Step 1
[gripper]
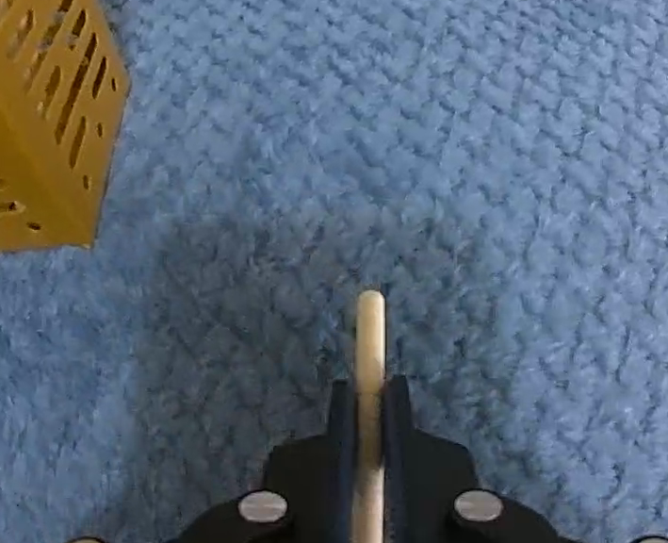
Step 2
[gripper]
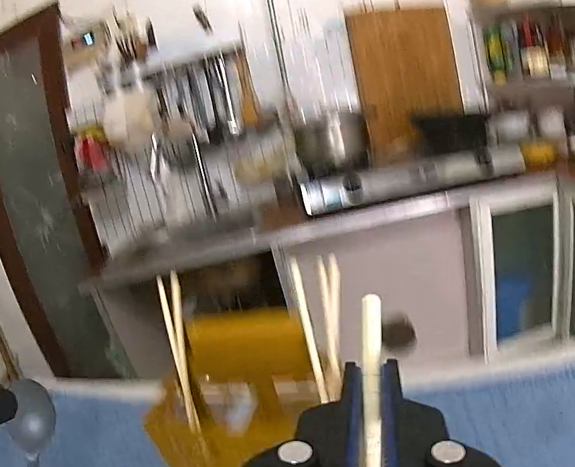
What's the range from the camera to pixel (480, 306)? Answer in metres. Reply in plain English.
The distance from the camera to pixel (480, 306) is 1.203 m.
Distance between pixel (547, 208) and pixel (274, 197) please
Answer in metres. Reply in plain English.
The distance of pixel (547, 208) from pixel (274, 197) is about 0.988 m.
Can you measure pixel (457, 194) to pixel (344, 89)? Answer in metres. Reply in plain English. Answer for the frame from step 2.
Measured point to point, pixel (457, 194) and pixel (344, 89) are 0.712 m apart.
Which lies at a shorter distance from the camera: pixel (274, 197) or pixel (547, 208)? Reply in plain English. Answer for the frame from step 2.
Of pixel (547, 208) and pixel (274, 197), the one nearer the lens is pixel (547, 208).
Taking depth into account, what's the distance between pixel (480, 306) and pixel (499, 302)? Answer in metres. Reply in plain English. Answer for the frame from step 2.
Measured point to point, pixel (480, 306) and pixel (499, 302) are 0.073 m apart.
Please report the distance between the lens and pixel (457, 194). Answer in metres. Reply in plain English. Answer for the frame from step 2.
From where the picture was taken, pixel (457, 194) is about 1.088 m away.
